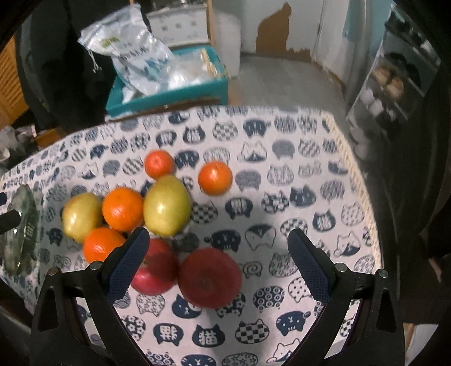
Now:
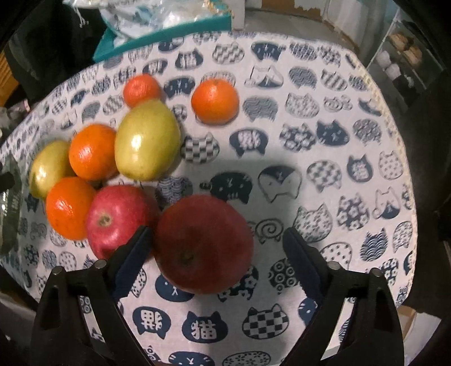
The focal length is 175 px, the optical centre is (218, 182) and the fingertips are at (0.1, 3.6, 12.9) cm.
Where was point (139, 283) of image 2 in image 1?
[159, 306]
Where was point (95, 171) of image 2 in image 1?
[127, 226]
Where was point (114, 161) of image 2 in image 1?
[142, 220]
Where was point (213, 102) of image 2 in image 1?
[214, 182]
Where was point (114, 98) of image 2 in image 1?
[132, 161]
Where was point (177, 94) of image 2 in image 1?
[185, 166]
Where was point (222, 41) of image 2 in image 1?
[220, 118]
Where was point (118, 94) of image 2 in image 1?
[136, 158]
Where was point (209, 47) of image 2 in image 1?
[210, 124]
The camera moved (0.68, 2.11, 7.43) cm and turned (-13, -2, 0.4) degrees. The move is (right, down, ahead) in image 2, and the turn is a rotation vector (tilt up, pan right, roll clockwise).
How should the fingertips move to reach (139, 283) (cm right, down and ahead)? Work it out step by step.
In image 1: (159, 306)
Lens distortion: significant, but it mostly cancels in the depth
Without the rotation = (159, 306) rotated by (13, 2, -0.4) degrees = (173, 253)
Shift in x = 173 - 139 = 34 px
Pixels from centre = 173 - 218 = -45 px
Depth = (focal length · move right - pixels from centre · move ahead) / shift = (175 · 0.68 - (-45) · 7.43) / 34 = (119 - (-334.35)) / 34 = 453.35 / 34 = 13.3 cm
Right of the camera ≈ -7.4 cm
Down from the camera ≈ 9.6 cm
From the fingertips = (right, down, depth) - fingertips = (-7.4, 9.6, 13.3) - (0.1, 3.6, 12.9) = (-7.5, 6.0, 0.4) cm
Would closing now pinch that exact spot? no
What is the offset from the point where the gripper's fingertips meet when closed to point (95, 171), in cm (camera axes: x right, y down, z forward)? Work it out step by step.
In image 1: (127, 226)
Lens distortion: too large to triangulate
Depth by eye ≈ 13.8 cm
Right of the camera ≈ -11.8 cm
Down from the camera ≈ -1.1 cm
From the fingertips = (right, down, depth) - fingertips = (-11.8, -1.1, 13.8) - (0.1, 3.6, 12.9) = (-11.9, -4.7, 0.9) cm
Would closing now pinch that exact spot? no
